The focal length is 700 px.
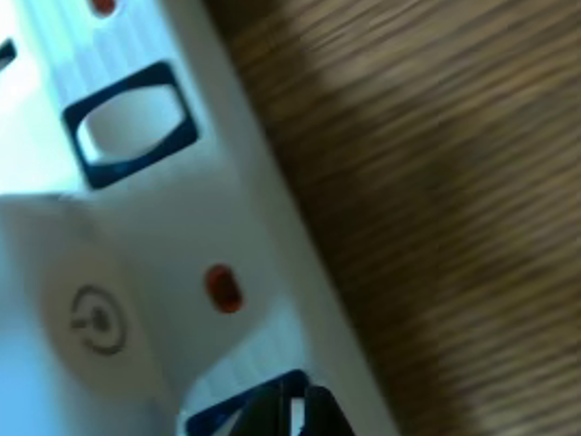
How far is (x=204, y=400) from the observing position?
109 millimetres

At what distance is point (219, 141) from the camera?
11.2 cm

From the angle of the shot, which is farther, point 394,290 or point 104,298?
point 394,290

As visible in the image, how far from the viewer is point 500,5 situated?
110mm

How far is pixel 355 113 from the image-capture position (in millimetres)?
121

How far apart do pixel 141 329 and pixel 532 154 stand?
65mm

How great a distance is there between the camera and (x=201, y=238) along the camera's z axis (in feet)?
0.364

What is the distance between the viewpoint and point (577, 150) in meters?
0.106

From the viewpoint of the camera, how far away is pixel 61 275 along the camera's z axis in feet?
0.289

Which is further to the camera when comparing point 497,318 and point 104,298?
point 497,318

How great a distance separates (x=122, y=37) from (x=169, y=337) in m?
0.050

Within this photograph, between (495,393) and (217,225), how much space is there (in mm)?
52

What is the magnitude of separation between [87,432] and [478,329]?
63mm

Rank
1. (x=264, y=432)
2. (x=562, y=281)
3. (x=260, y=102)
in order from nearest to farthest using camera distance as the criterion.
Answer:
1. (x=264, y=432)
2. (x=562, y=281)
3. (x=260, y=102)

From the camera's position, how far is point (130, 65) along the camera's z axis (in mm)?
116

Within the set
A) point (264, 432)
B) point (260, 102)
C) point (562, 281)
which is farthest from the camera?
point (260, 102)

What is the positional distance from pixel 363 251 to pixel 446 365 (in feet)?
0.076

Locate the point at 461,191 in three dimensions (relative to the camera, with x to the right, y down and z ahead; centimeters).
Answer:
(2.8, -0.5, 11.4)

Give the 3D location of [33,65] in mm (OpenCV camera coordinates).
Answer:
(-44, -26, 120)

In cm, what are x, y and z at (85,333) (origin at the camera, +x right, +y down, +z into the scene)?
(-2.5, 1.4, 8.7)

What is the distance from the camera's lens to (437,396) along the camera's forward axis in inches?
4.65

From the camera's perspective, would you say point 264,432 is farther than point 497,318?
No

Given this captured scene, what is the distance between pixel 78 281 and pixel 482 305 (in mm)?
63
